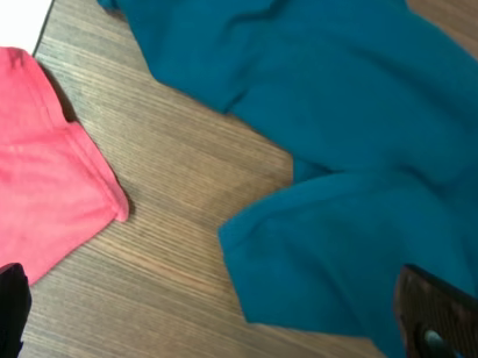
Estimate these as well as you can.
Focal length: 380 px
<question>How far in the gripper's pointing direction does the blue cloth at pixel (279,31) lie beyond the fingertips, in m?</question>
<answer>0.235 m forward.</answer>
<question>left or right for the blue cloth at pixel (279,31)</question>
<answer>I'm going with right.</answer>
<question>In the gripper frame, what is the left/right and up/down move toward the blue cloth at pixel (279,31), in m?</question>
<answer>It's 0.051 m right and 0.025 m up in the gripper's frame.</answer>
